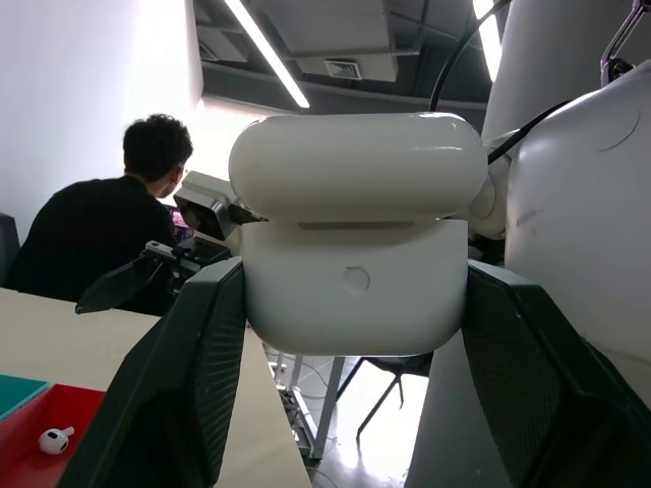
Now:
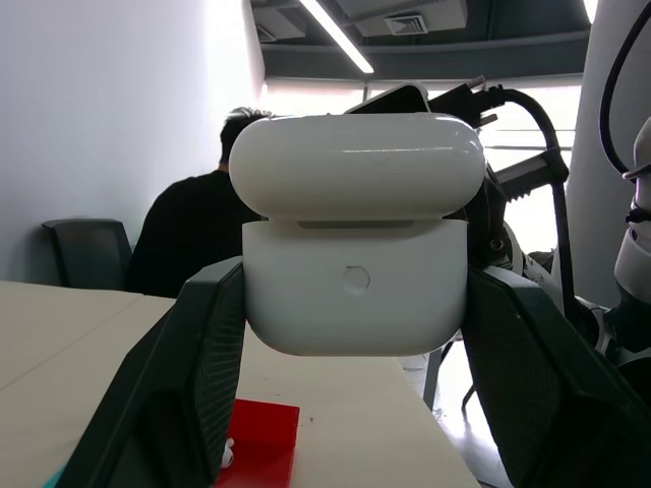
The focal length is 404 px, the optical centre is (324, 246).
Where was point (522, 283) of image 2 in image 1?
on the gripper
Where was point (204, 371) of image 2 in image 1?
on the gripper
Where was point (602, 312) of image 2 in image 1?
hidden
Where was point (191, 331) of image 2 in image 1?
on the gripper
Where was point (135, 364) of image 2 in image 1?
on the gripper
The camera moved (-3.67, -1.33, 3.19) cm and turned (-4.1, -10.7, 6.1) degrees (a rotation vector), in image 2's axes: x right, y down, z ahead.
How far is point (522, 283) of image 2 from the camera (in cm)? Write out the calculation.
Same point in image 1: it moves with the camera, so can't triangulate
Depth ≈ 8.1 cm
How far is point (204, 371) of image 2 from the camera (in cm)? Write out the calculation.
Same point in image 1: it moves with the camera, so can't triangulate
Depth ≈ 6.5 cm
